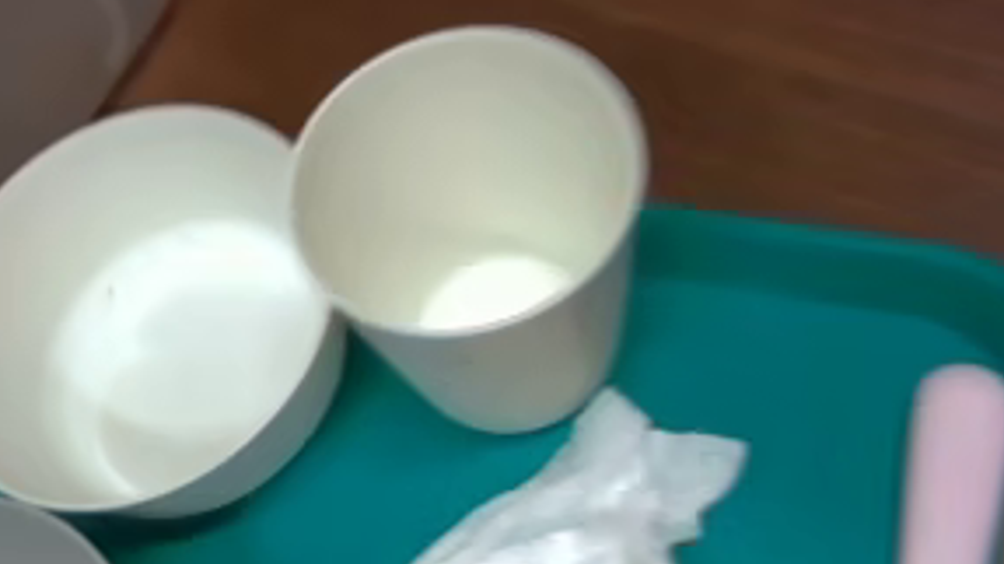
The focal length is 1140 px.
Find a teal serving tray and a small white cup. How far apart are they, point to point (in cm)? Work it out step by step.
Teal serving tray: at (792, 327), depth ~ 29.4 cm
Small white cup: at (474, 148), depth ~ 27.2 cm
Difference in the image plane ~ 9.5 cm
Depth difference = 29.4 - 27.2 = 2.2 cm
Straight-line distance = sqrt(difference in the image plane**2 + depth difference**2) = sqrt(9.5**2 + 2.2**2) = 9.8 cm
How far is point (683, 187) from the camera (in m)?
0.32
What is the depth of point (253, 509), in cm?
31.6
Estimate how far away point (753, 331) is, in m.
0.30
